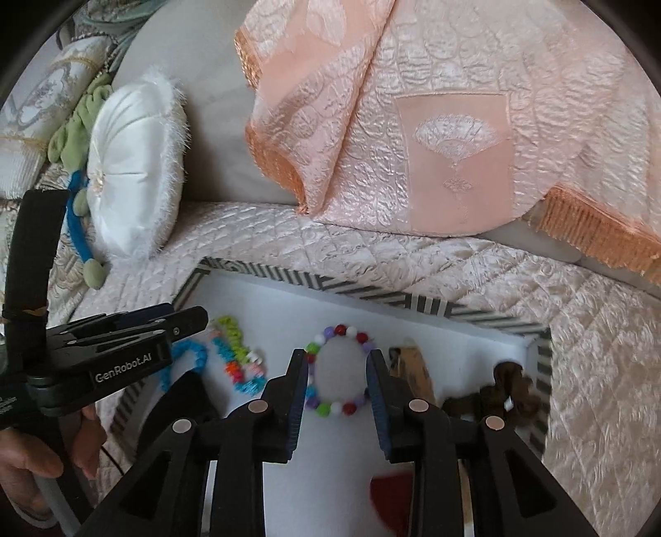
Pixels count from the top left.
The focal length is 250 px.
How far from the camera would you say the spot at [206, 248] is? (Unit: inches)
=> 13.3 in.
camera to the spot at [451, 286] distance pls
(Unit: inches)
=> 8.3 in.
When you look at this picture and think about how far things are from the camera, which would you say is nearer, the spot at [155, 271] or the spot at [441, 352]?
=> The spot at [441, 352].
